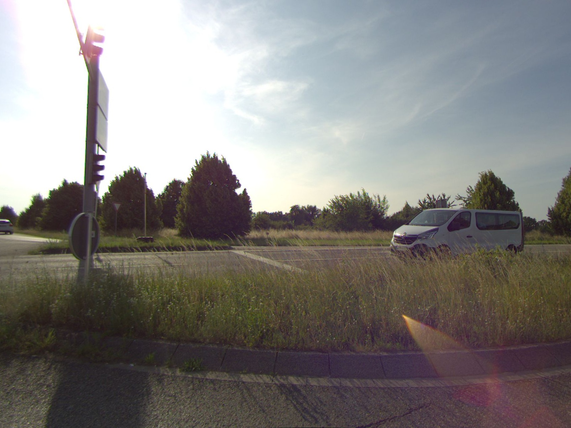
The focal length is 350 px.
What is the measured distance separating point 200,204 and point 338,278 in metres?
26.9

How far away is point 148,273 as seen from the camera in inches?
192

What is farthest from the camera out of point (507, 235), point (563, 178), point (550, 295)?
point (563, 178)

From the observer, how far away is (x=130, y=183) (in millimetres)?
41644

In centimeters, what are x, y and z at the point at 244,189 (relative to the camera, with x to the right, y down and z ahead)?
(-389, -230, 3443)

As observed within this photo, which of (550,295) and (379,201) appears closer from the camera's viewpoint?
(550,295)

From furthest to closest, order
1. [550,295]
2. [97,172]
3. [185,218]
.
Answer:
[185,218] → [97,172] → [550,295]

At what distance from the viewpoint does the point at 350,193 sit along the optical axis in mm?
53469

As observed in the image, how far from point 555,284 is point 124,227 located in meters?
41.5

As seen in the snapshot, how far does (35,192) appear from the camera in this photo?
62.8m

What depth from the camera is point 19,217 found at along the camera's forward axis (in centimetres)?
6080

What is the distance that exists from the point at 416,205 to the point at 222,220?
117ft

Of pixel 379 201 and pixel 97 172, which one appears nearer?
pixel 97 172

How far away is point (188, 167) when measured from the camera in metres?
31.8

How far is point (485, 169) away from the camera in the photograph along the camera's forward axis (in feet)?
128

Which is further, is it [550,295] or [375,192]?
[375,192]

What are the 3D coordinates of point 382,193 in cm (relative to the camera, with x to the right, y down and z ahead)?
(1512, -302, 5399)

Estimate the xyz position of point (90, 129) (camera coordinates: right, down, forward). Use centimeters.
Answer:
(-747, -311, 1409)

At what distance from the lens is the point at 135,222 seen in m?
41.0

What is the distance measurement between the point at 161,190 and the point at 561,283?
5683 centimetres

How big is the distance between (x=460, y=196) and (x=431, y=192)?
4512 mm

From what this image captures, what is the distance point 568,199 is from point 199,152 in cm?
4581

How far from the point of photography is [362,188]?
53040 mm
